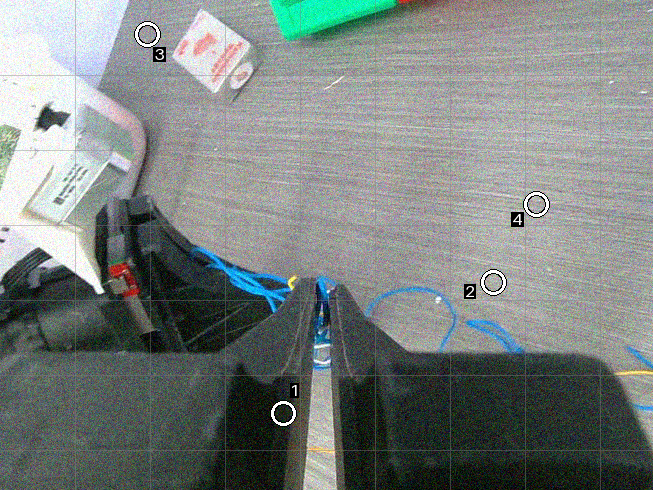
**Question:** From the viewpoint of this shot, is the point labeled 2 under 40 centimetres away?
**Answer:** yes

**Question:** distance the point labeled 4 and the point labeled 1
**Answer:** about 28.8 centimetres

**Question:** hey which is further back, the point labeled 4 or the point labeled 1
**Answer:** the point labeled 4

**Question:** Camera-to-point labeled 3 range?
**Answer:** about 57.8 centimetres

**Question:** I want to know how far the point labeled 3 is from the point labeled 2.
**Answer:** about 58.2 centimetres

